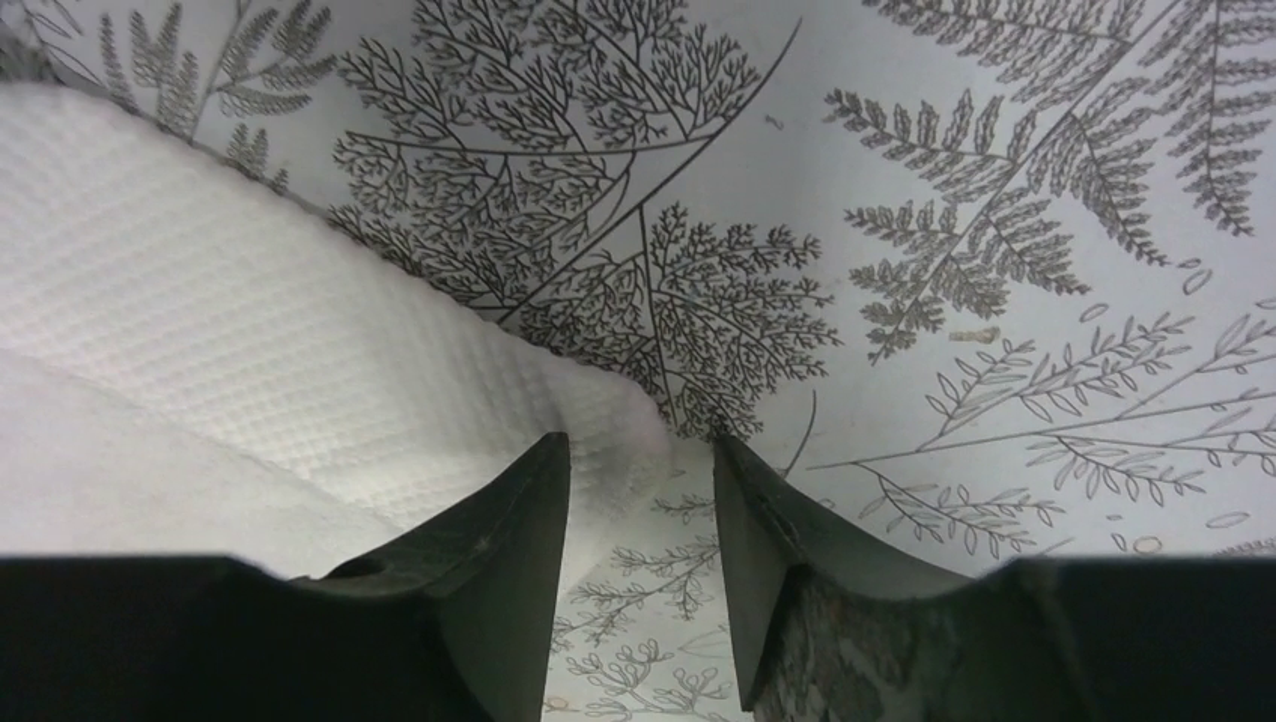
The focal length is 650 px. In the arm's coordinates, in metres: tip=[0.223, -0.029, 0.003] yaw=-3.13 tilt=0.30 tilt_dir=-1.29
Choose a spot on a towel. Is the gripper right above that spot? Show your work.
Towel: at (264, 402)
Where the gripper would land: (641, 439)
Error right in the image ≈ -0.092 m
Error up in the image ≈ 0.004 m
Image right, in the arm's axes = (cos(yaw), sin(yaw)) = (cos(-3.13), sin(-3.13)) = (-1.000, -0.012)
Image up, in the arm's axes = (-sin(yaw), cos(yaw)) = (0.012, -1.000)
Move = error right · image right + error up · image up = -0.092 · (-1.000, -0.012) + 0.004 · (0.012, -1.000) = (0.092, -0.003) m
Target = tip + move = (0.223, -0.029) + (0.092, -0.003) = (0.315, -0.032) m
Distance to move = √(0.092² + (-0.003)²) = 0.092 m
Lined up (within 0.02 m)? 0.092 ≥ 0.02, so no
